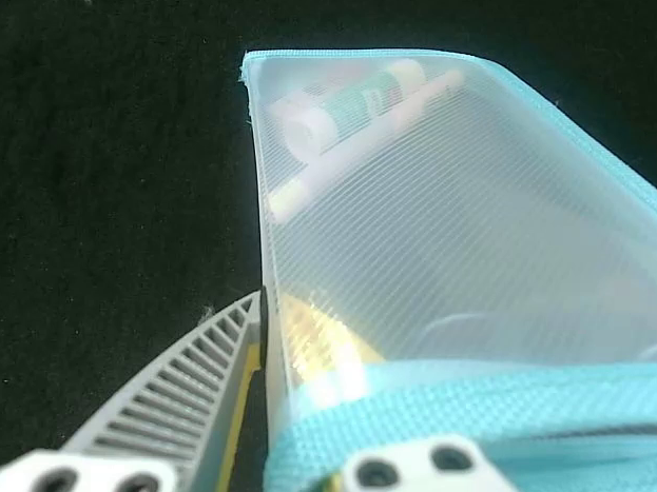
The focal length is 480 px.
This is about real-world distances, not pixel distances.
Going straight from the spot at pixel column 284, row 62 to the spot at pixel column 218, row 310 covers 13.2 centimetres.
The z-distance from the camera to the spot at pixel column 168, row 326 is 22.6 centimetres.
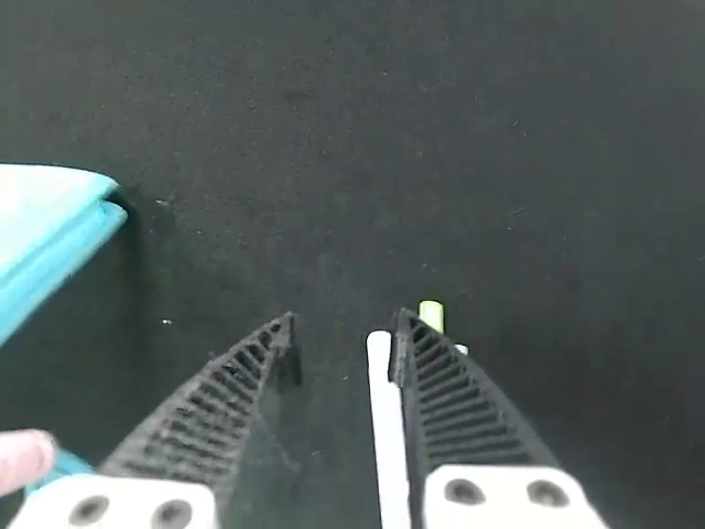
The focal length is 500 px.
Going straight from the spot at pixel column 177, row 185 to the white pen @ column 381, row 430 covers 15.6 centimetres.
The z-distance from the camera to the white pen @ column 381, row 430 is 21.4 centimetres.
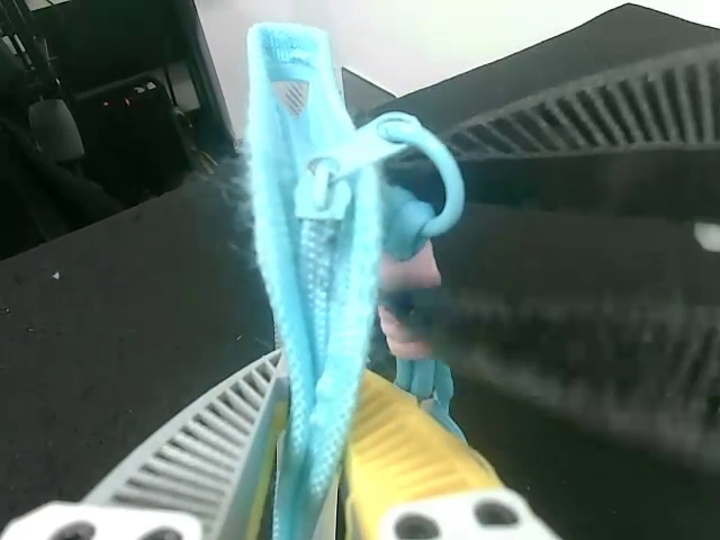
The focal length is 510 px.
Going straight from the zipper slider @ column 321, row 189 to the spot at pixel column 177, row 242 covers 34.0 centimetres.
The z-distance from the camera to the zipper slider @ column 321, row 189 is 10.0 centimetres.
